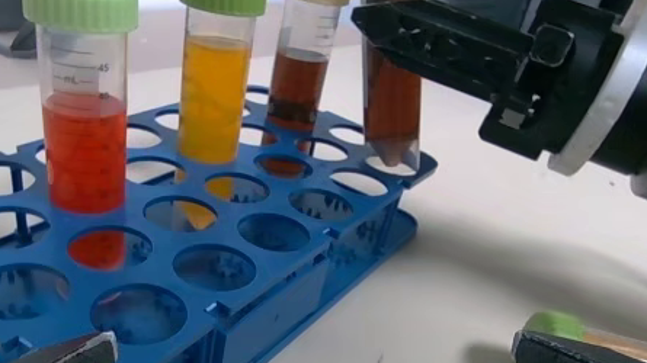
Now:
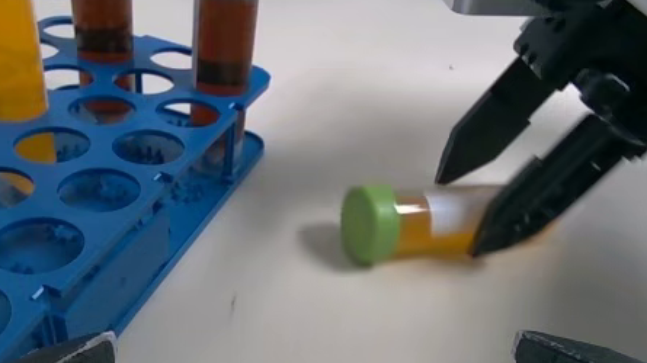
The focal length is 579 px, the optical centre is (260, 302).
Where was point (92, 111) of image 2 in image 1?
[274, 165]
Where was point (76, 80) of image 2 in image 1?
[258, 139]
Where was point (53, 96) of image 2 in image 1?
[242, 148]
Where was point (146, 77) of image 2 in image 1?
[321, 146]
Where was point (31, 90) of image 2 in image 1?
[227, 140]
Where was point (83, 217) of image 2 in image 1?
[257, 251]
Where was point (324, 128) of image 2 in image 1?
[478, 221]
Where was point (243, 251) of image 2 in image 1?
[386, 318]
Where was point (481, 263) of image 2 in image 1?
out of view
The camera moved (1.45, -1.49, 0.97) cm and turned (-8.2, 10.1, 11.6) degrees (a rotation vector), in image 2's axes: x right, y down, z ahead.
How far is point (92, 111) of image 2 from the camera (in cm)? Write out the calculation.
Same point in image 1: (274, 165)
Lens distortion: small
Corrected for the turn = (274, 165) rotated by (8.2, -10.1, -11.6) degrees = (131, 82)
Disparity in x = 131 - 92 = 39 px
Pixels from centre = 131 - 260 = -129 px
Depth = (focal length * move right - pixels from centre * move ahead) / disparity = (579 * 1.45 - (-129) * 0.97) / 39 = (839.55 - (-125.13)) / 39 = 964.68 / 39 = 24.7 cm
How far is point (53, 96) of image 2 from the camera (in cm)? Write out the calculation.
Same point in image 1: (242, 148)
Lens distortion: small
Corrected for the turn = (242, 148) rotated by (8.2, -10.1, -11.6) degrees = (93, 68)
Disparity in x = 93 - 53 = 40 px
Pixels from centre = 93 - 260 = -167 px
Depth = (focal length * move right - pixels from centre * move ahead) / disparity = (579 * 1.45 - (-167) * 0.97) / 40 = (839.55 - (-161.99)) / 40 = 1001.54 / 40 = 25.0 cm
